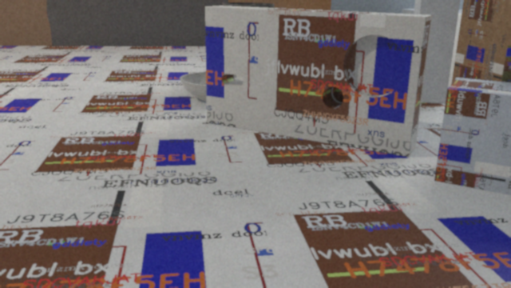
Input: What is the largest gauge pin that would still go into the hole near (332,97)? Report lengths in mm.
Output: Around 20 mm.
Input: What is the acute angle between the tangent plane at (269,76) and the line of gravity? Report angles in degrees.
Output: Around 0 deg.
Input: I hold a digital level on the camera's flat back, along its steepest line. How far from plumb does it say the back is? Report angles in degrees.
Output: Around 18 deg.
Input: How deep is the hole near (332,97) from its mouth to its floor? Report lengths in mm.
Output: Around 28 mm.
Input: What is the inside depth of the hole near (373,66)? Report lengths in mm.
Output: Around 8 mm.
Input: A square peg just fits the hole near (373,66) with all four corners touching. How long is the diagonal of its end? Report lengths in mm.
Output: Around 53 mm.
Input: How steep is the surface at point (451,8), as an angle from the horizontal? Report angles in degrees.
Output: Around 90 deg.
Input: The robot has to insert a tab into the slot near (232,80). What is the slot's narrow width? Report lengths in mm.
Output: Around 12 mm.
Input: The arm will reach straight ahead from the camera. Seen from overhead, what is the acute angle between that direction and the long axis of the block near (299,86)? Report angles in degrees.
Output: Around 62 deg.
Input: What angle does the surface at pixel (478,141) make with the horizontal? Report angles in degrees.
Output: Around 90 deg.
